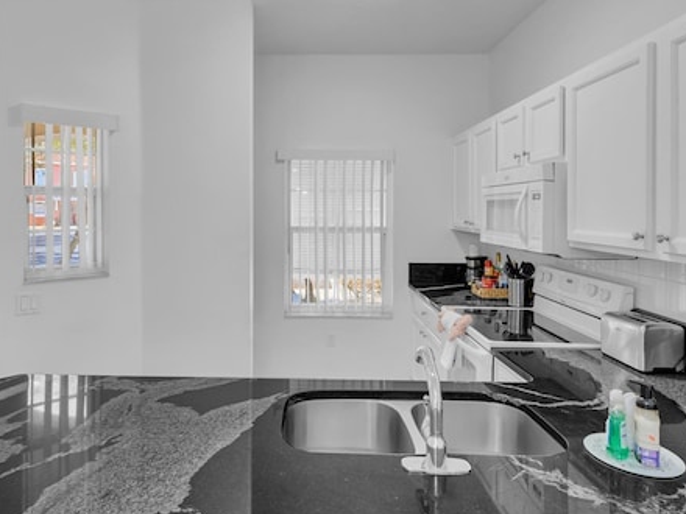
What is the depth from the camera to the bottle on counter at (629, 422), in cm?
107.3
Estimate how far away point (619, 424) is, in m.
1.09
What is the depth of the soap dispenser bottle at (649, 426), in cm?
103.6
